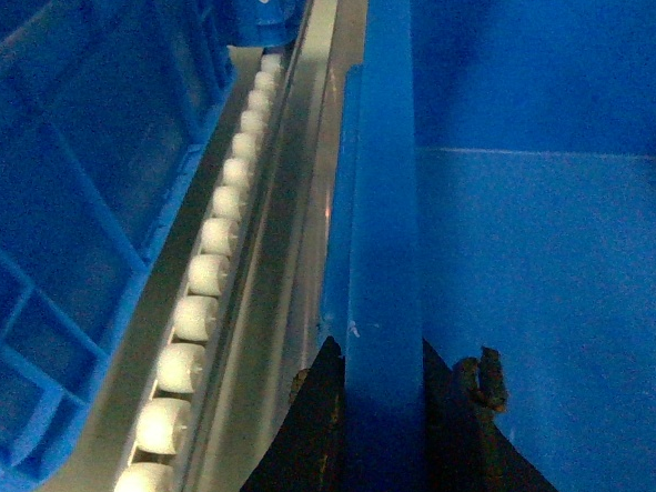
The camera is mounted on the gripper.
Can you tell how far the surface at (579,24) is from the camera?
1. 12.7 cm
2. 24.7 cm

2. 24.7 cm

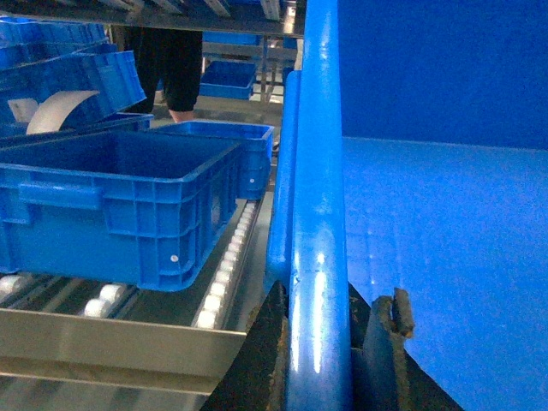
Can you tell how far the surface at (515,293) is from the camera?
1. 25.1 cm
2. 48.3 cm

1. 25.1 cm

